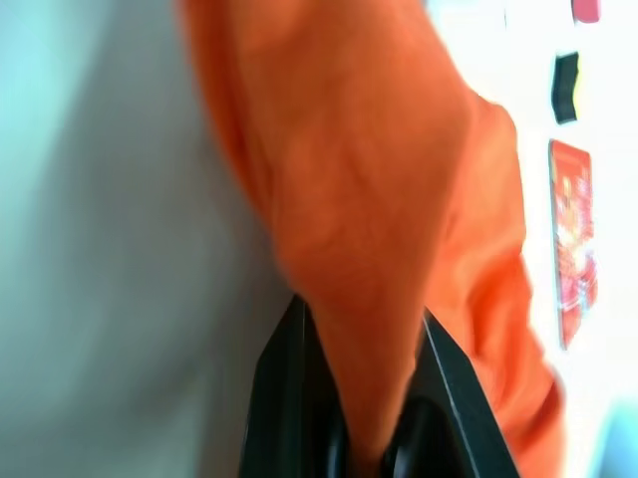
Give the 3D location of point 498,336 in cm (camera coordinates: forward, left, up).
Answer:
(13.2, -6.2, -3.3)

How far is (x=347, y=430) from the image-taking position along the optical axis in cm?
6.0

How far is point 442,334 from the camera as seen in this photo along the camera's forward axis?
0.068 metres

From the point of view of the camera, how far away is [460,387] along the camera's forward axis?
61 mm

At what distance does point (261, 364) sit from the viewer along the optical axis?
0.212 feet

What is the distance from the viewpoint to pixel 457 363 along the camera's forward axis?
0.065 metres

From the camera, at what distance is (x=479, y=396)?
0.202 ft

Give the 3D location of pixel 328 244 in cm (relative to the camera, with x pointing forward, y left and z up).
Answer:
(6.0, -0.2, -0.1)

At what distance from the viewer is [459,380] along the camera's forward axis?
62 millimetres

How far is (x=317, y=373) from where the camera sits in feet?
0.201

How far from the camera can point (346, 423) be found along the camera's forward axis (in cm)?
6.1
